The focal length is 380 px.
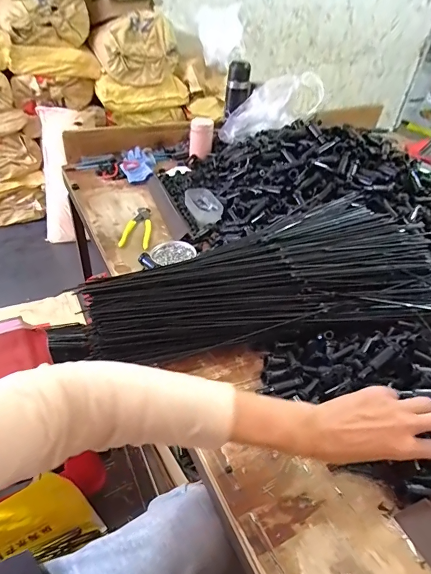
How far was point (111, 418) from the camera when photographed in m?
0.316

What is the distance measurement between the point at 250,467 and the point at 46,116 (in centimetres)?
196.7

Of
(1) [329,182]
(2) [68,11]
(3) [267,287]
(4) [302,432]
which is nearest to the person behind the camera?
(4) [302,432]

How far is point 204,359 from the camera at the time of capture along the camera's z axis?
1.903ft

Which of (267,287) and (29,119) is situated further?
(29,119)

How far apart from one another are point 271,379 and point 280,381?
0.48 inches

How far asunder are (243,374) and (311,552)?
0.247m

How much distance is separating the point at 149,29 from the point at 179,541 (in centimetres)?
206.2

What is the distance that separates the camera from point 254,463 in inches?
17.60

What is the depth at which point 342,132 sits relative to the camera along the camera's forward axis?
37.28 inches

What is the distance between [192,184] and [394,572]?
0.890 meters

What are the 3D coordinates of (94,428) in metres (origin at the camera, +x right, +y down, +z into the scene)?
(-0.105, 0.124, 0.314)

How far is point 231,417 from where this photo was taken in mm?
338

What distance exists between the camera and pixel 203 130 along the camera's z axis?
3.743ft

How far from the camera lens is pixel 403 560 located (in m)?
0.377

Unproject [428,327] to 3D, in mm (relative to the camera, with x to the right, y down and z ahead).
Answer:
(305, 64, 583)

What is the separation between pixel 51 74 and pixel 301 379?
6.437 feet

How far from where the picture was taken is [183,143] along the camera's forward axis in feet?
3.930

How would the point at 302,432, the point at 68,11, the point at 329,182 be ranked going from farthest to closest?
the point at 68,11, the point at 329,182, the point at 302,432

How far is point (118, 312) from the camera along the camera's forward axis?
0.539 metres

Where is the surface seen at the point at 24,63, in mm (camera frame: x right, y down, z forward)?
(-874, -998, 1836)

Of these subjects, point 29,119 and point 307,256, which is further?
point 29,119

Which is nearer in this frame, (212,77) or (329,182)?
(329,182)
